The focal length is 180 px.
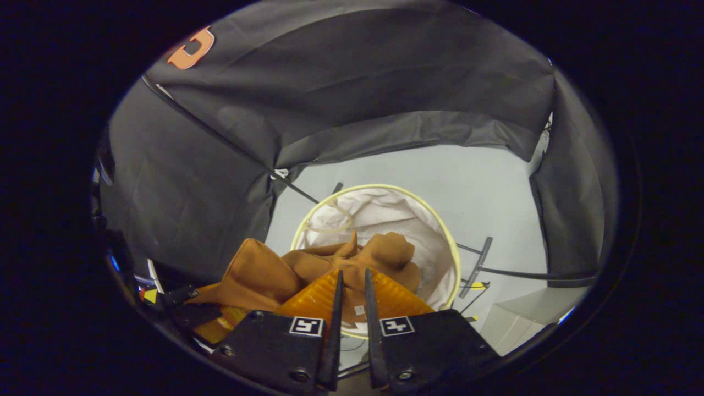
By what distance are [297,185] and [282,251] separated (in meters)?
0.55

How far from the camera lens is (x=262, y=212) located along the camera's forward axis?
44.60 inches

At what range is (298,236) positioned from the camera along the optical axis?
449mm

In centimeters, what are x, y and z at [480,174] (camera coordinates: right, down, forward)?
(68.5, -17.1, 76.6)

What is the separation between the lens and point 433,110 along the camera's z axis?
77.6 centimetres

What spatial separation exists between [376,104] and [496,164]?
76.4cm

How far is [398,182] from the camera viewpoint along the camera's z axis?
953 mm

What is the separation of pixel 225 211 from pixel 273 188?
400 mm

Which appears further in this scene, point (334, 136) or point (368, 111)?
point (334, 136)

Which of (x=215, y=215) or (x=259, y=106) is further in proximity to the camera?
(x=215, y=215)

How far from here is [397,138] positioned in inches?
38.11

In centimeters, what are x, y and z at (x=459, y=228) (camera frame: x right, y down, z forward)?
(50.2, 14.1, 72.4)

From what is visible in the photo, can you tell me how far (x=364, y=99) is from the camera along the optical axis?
2.288 feet

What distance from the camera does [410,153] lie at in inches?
39.28

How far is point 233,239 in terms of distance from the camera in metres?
0.96

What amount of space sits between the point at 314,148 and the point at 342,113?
1.143ft

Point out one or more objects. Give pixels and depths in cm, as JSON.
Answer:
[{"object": "floor", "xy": [484, 187], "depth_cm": 73.4}]

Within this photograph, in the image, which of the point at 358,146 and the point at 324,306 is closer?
the point at 324,306
